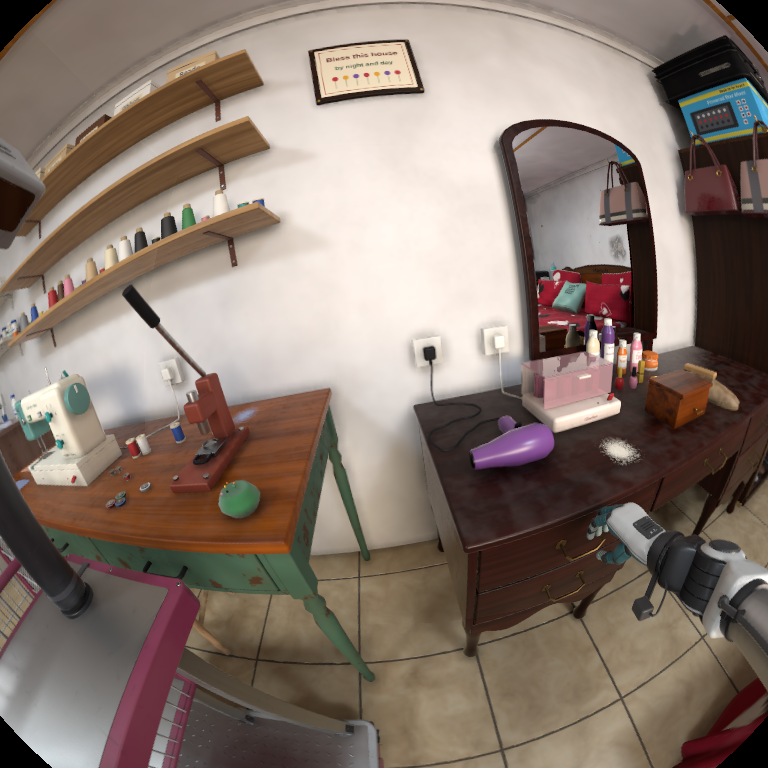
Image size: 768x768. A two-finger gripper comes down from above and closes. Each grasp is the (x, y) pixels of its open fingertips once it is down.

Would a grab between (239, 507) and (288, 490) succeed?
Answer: No

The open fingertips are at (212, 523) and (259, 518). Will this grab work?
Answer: No

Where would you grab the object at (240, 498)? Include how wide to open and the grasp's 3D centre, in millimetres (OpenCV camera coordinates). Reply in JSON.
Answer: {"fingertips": [[217, 515], [266, 492]], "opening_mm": 89, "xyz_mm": [-220, 186, 414]}

